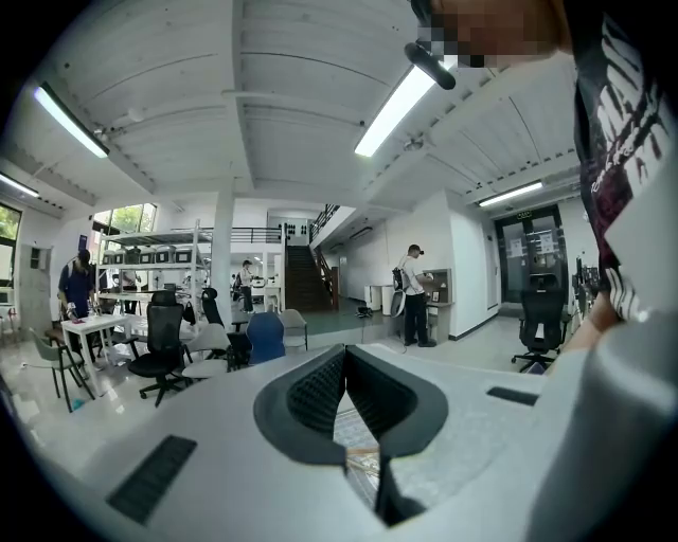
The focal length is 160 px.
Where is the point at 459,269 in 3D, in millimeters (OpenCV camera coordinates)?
(2150, 11, 2520)

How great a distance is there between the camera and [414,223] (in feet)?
10.774

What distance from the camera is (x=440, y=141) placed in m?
1.327

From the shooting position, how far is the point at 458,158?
174.3 cm

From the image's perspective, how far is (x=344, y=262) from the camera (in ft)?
20.006

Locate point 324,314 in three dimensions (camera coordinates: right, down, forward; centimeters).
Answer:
(-39.3, 113.9, 384.0)

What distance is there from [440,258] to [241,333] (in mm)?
3384

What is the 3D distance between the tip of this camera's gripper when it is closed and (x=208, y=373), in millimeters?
1735

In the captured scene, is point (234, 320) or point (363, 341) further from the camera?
point (363, 341)

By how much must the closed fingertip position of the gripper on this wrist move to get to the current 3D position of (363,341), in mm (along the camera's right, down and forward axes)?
(417, 1281, 2658)

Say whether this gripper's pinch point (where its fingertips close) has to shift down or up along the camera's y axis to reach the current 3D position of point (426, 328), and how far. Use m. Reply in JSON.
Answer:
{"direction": "down", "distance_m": 0.951}

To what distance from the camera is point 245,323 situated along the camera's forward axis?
2.082 metres

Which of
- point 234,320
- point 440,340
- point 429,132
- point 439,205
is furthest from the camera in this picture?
point 439,205

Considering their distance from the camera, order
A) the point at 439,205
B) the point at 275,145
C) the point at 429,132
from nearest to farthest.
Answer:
the point at 429,132 < the point at 275,145 < the point at 439,205

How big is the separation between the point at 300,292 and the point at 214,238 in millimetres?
2863

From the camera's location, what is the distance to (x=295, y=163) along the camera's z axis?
2.010 metres

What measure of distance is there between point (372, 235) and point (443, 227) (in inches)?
89.59

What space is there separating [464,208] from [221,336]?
14.857 feet

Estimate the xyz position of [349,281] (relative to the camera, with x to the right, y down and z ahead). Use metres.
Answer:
(0.315, 0.460, 5.963)

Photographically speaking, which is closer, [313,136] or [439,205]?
[313,136]

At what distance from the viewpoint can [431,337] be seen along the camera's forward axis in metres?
2.489

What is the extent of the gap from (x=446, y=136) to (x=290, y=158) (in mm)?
1940

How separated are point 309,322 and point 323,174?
2.832 m

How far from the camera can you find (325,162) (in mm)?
2047

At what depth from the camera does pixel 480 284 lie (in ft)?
9.244

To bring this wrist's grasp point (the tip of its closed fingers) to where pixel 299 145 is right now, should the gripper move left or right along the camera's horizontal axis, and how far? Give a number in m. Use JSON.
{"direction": "left", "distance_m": 0.524}

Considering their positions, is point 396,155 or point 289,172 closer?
point 396,155
